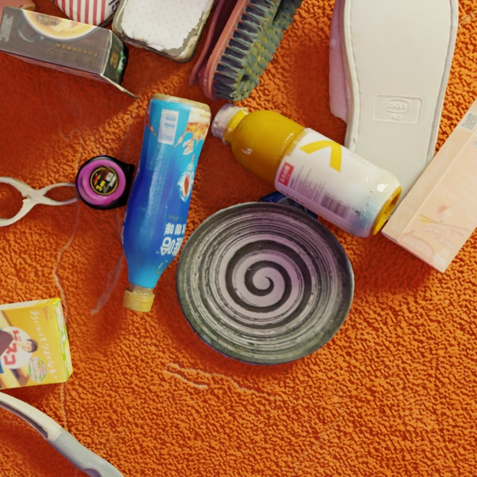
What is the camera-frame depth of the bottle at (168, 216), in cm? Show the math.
Edges: (183, 98), (133, 310)
Real size parallel to the image plane ≈ 22.1 cm
Apparent size = √((183 − 133)² + (310 − 98)²) = 218 px
Focal length ≈ 700 px
Depth = focal length × real size / apparent size = 700 × 22.1 / 218 = 71.0 cm
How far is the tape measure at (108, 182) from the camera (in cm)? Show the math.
Edges: (75, 182), (131, 182)
Real size parallel to the image plane ≈ 5.9 cm
Apparent size = 131 − 75 = 56 px
Depth = focal length × real size / apparent size = 700 × 5.9 / 56 = 73.8 cm
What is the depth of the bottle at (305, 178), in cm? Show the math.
Edges: (215, 113), (391, 214)
Real size parallel to the image plane ≈ 19.5 cm
Apparent size = √((391 − 215)² + (214 − 113)²) = 203 px
Depth = focal length × real size / apparent size = 700 × 19.5 / 203 = 67.2 cm
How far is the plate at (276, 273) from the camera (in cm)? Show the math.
Edges: (176, 282), (354, 282)
Real size parallel to the image plane ≈ 18.1 cm
Apparent size = 354 − 176 = 178 px
Depth = focal length × real size / apparent size = 700 × 18.1 / 178 = 71.2 cm
